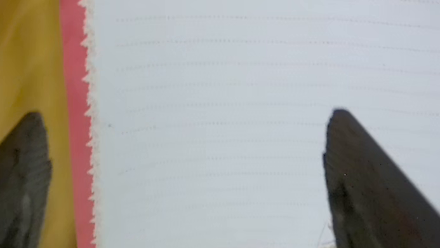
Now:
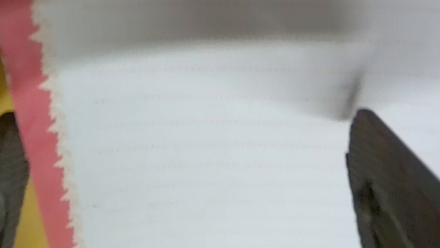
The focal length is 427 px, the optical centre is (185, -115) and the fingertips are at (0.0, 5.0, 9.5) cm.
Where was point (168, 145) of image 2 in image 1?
[169, 63]
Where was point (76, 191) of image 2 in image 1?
[97, 107]
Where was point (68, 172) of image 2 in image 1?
[92, 88]
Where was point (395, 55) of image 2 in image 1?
out of view
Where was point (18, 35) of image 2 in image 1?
out of view
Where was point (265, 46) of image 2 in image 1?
out of view
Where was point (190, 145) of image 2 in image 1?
[185, 63]
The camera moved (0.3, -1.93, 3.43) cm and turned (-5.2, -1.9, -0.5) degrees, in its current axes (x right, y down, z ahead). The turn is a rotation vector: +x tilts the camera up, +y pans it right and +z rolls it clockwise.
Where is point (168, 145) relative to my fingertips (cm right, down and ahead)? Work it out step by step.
In image 1: (169, 63)
Lens distortion: small
Corrected for the turn = (169, 63) rotated by (5.2, 1.9, 0.5) degrees = (182, 19)
Parallax in y = 19 − 145 = -126 px
Pixels from centre = 19 − (-115) = 134 px
Depth = (focal length × move down − pixels from centre × move ahead) ÷ parallax = (427 × (-1.93) − 134 × 3.43) ÷ (-126) = (-824.11 − 459.62) ÷ (-126) = -1283.73 ÷ (-126) = 10.2 cm
Right of the camera ≈ -0.4 cm
Down from the camera ≈ 5.8 cm
Offset = (right, down, depth) − fingertips = (-0.4, 5.8, 10.2) − (0.0, 5.0, 9.5) = (-0.4, 0.8, 0.7) cm
Between the fingers? yes
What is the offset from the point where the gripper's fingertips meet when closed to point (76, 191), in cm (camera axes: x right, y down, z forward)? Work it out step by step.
In image 1: (97, 107)
Lens distortion: small
Corrected for the turn = (97, 107) rotated by (5.2, 1.9, 0.5) degrees = (113, 58)
Parallax in y = 58 − 191 = -133 px
Pixels from centre = 58 − (-115) = 173 px
Depth = (focal length × move down − pixels from centre × move ahead) ÷ parallax = (427 × (-1.93) − 173 × 3.43) ÷ (-133) = (-824.11 − 593.39) ÷ (-133) = -1417.5 ÷ (-133) = 10.7 cm
Right of the camera ≈ -2.7 cm
Down from the camera ≈ 7.2 cm
Offset = (right, down, depth) − fingertips = (-2.7, 7.2, 10.7) − (0.0, 5.0, 9.5) = (-2.7, 2.2, 1.2) cm
Between the fingers? no
